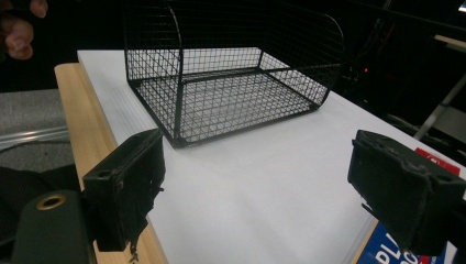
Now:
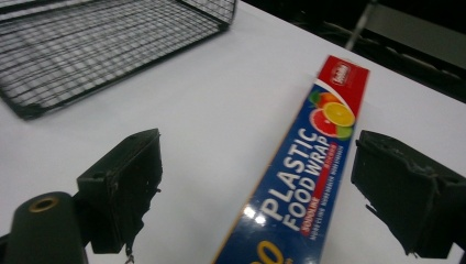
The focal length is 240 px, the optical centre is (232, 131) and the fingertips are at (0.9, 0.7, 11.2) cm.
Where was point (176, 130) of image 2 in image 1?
[278, 178]
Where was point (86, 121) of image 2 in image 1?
[215, 158]
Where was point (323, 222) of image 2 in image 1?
out of view
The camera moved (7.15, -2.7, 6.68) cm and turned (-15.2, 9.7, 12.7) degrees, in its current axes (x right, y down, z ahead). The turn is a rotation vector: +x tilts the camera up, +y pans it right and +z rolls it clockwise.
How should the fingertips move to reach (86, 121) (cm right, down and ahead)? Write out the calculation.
Same point in image 1: (215, 158)
Lens distortion: small
With the camera's turn undone = (215, 158) rotated by (15.2, -9.7, -12.7) degrees = (173, 102)
Shift in x = 173 - 86 = 87 px
Pixels from centre = 173 - 232 = -59 px
Depth = (focal length * move right - pixels from centre * move ahead) / shift = (240 * 7.15 - (-59) * 6.68) / 87 = (1716 - (-394.12)) / 87 = 2110.12 / 87 = 24.3 cm
Right of the camera: about -15.0 cm
Down from the camera: about -1.0 cm
From the fingertips = (right, down, depth) - fingertips = (-15.0, -1.0, 24.3) - (0.9, 0.7, 11.2) = (-15.9, -1.7, 13.1) cm
Between the fingers? no
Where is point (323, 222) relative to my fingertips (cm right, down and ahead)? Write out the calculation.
Same point in image 1: out of view, so can't triangulate
Depth by eye: about 15.0 cm
Right of the camera = (x - centre x) * depth / focal length = (323 - 232) * 15.0 / 240 = 5.7 cm
Down from the camera = (y - centre y) * depth / focal length = (222 - 131) * 15.0 / 240 = 5.7 cm
From the fingertips = (right, down, depth) - fingertips = (5.7, 5.7, 15.0) - (0.9, 0.7, 11.2) = (4.8, 5.0, 3.8) cm
Between the fingers? no
